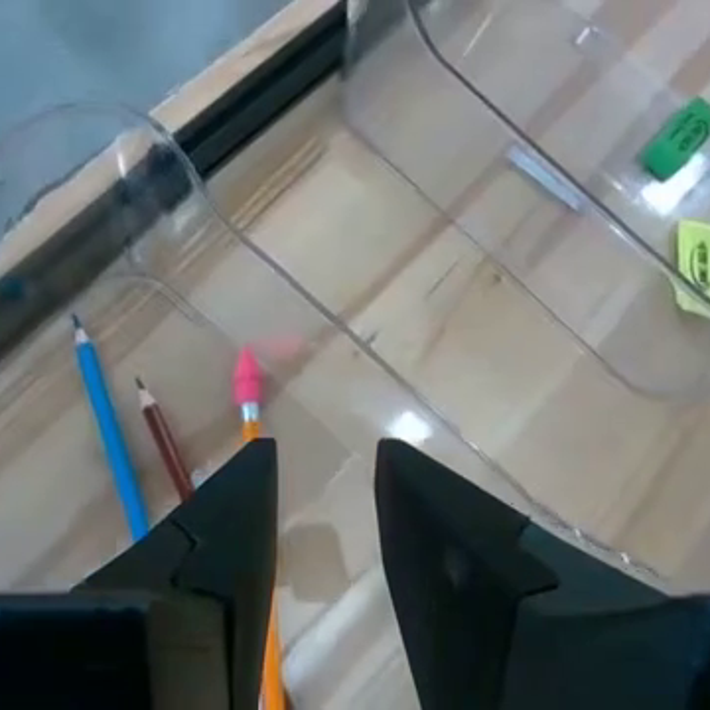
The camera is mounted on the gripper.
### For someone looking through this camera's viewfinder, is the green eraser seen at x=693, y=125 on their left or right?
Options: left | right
right

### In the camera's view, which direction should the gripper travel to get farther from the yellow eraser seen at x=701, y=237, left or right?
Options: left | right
left

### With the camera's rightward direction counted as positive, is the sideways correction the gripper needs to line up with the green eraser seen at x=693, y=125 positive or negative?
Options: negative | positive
positive

